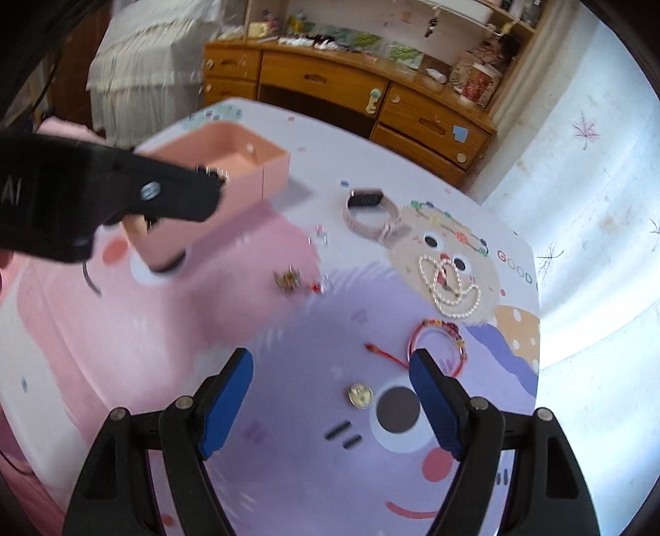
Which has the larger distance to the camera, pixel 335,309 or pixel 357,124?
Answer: pixel 357,124
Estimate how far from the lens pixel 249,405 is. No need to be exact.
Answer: 16 cm
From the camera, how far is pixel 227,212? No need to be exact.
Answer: 22 cm
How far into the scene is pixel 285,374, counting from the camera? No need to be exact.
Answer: 18 cm
